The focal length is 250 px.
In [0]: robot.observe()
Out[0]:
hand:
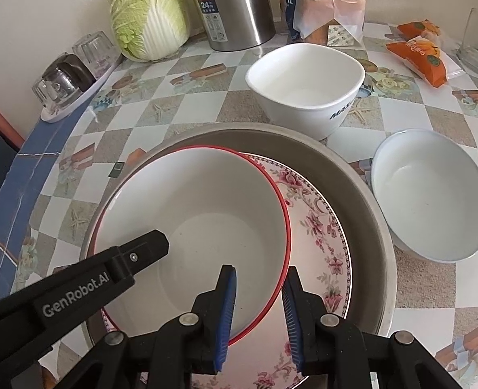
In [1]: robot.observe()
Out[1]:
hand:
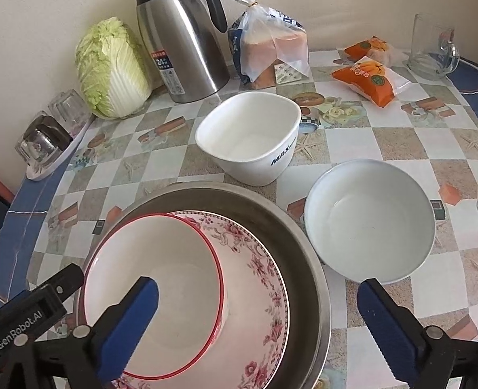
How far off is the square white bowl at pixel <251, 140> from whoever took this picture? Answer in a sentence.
The distance from the camera to the square white bowl at pixel <251, 140> is 33.1 centimetres.
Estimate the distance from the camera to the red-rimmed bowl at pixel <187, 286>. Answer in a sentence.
Measured from the camera, the red-rimmed bowl at pixel <187, 286> is 21.0 centimetres away.
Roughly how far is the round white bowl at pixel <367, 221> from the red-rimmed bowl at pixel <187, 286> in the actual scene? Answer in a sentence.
Between the round white bowl at pixel <367, 221> and the red-rimmed bowl at pixel <187, 286>, the distance is 17.8 centimetres.
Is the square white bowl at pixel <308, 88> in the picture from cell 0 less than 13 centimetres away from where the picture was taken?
No
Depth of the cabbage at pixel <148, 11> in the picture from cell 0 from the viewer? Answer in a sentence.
The picture puts the cabbage at pixel <148, 11> in the picture from cell 0 at a depth of 31.3 centimetres.
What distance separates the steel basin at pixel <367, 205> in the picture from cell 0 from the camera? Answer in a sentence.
The steel basin at pixel <367, 205> in the picture from cell 0 appears at a camera distance of 14.3 centimetres.
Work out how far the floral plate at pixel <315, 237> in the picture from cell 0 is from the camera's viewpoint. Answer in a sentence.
From where the picture was taken, the floral plate at pixel <315, 237> in the picture from cell 0 is about 15.9 centimetres away.
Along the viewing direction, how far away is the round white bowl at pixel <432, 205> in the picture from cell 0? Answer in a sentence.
The scene depth at the round white bowl at pixel <432, 205> in the picture from cell 0 is 16.9 centimetres.
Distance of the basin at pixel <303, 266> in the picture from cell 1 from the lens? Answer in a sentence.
The scene depth at the basin at pixel <303, 266> in the picture from cell 1 is 16.8 centimetres.
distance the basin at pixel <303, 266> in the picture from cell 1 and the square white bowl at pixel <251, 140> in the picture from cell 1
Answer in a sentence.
The distance of the basin at pixel <303, 266> in the picture from cell 1 from the square white bowl at pixel <251, 140> in the picture from cell 1 is about 20.8 centimetres.
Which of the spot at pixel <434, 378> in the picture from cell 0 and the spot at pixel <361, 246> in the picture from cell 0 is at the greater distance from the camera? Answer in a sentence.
Of the spot at pixel <434, 378> in the picture from cell 0 and the spot at pixel <361, 246> in the picture from cell 0, the one with the larger depth is the spot at pixel <361, 246> in the picture from cell 0.
